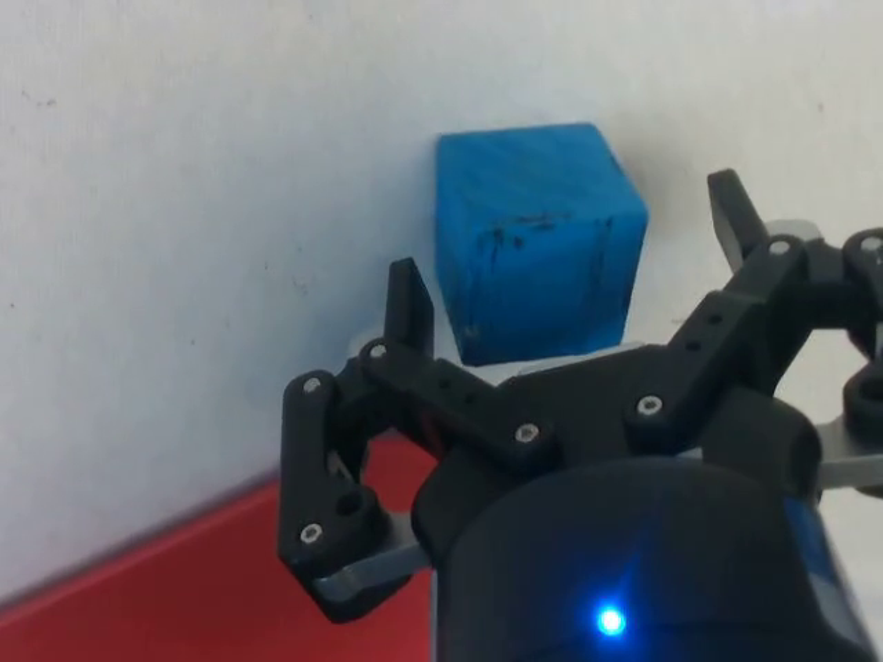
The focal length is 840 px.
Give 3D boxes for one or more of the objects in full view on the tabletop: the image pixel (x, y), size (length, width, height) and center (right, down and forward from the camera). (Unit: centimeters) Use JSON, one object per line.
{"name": "blue wooden cube", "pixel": [540, 231], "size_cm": [5.0, 4.9, 4.8], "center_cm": [2.4, -2.7, 24.8]}

